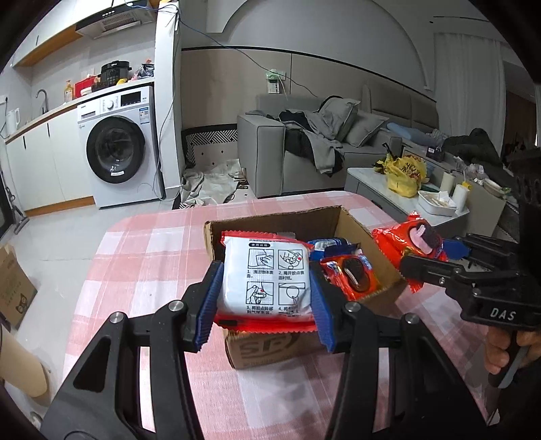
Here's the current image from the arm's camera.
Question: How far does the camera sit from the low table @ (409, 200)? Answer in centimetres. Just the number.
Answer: 98.6

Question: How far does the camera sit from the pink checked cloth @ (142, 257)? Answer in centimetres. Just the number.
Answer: 42.0

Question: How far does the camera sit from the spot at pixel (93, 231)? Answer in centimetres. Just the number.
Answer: 137.9

